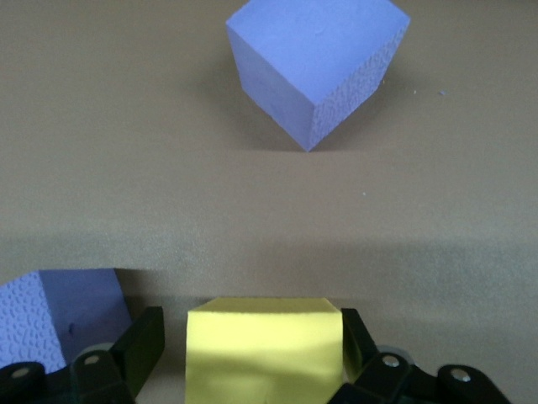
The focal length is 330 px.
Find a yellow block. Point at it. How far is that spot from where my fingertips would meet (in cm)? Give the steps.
Where the fingertips would meet: at (251, 328), depth: about 16.4 cm
Yellow block: at (258, 351), depth: about 12.2 cm
Forward = object depth - fingertip depth = 12.2 - 16.4 = -4.2 cm
Right of the fingertips: about 0.5 cm
Down from the fingertips: about -0.8 cm
Distance = sqrt(forward^2 + right^2 + down^2) = sqrt((-4.2)^2 + 0.5^2 + (-0.8)^2) = 4.3 cm
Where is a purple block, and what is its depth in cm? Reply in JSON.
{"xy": [313, 58], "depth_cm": 14.3}
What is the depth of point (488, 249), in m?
0.184
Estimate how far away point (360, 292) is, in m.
0.183
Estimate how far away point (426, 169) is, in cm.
19.4
